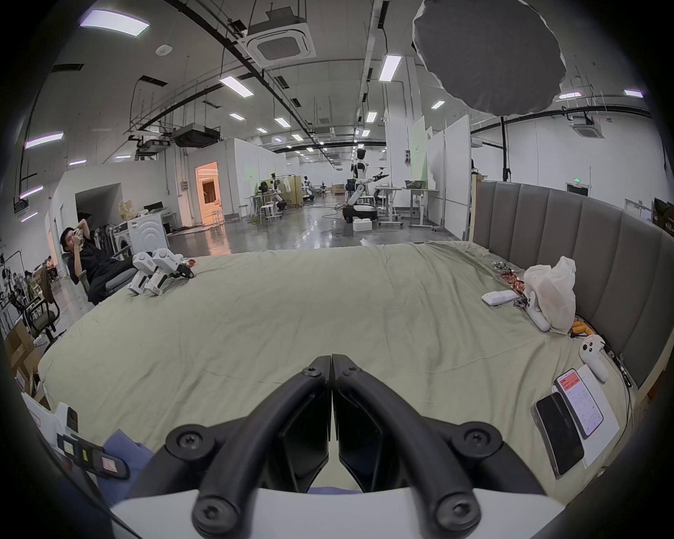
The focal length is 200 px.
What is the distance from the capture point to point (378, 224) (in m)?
3.701

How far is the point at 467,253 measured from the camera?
765 mm

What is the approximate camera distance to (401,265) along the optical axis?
750mm

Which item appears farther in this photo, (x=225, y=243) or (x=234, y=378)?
(x=225, y=243)

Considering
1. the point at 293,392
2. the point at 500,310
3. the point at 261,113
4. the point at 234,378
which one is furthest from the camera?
the point at 261,113

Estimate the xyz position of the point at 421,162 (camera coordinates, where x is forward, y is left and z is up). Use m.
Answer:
(3.211, -1.561, 1.980)

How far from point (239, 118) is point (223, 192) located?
9.314 feet

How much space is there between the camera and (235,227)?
5.060 metres

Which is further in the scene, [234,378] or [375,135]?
[375,135]

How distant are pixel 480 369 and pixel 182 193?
8.296 metres

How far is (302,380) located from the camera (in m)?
0.076

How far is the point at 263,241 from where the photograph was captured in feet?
11.184

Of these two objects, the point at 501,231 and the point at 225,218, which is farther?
the point at 225,218

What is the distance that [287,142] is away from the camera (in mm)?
6340

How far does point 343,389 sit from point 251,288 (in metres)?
0.638

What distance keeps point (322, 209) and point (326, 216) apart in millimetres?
1174

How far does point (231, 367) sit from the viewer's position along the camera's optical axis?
0.331 metres

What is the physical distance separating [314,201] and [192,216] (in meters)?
4.575

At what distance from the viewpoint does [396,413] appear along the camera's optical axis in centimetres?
5.6

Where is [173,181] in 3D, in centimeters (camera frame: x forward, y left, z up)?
(511.4, 573.5, 309.7)

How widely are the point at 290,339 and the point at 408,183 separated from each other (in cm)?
373.6

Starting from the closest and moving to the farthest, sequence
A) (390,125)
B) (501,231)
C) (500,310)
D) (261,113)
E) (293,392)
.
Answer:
(293,392) < (500,310) < (501,231) < (390,125) < (261,113)

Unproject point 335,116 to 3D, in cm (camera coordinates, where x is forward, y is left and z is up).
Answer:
(604.6, 5.7, 561.0)
